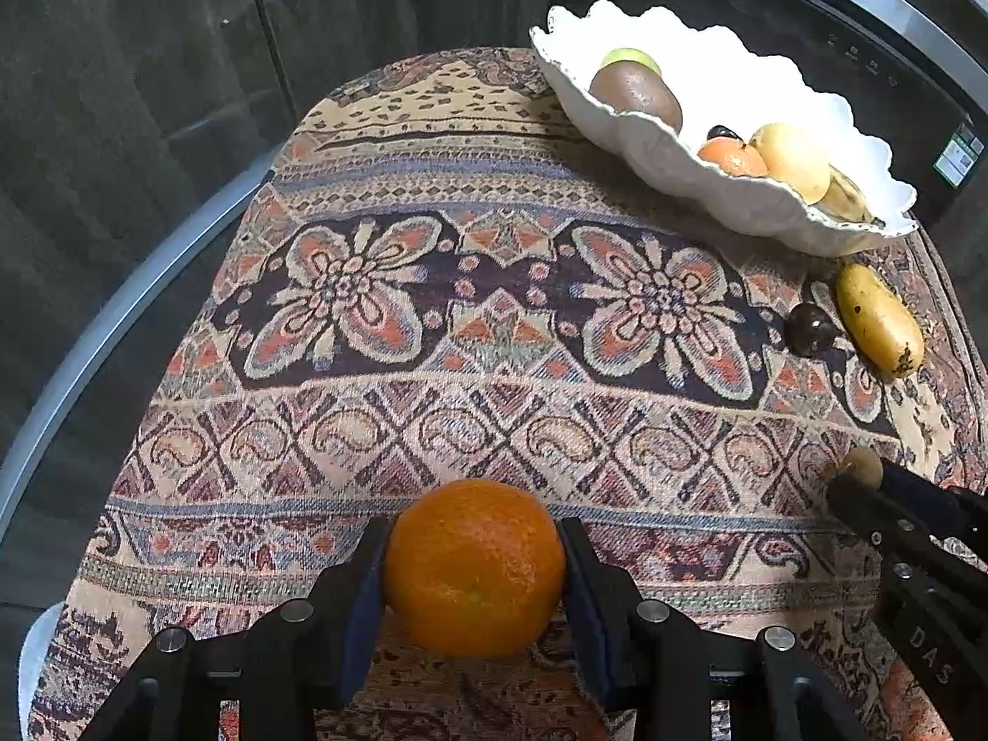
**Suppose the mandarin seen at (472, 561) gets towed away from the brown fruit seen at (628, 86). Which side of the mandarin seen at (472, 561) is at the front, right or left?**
left

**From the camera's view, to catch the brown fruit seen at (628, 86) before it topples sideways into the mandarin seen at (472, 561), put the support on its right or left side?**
left

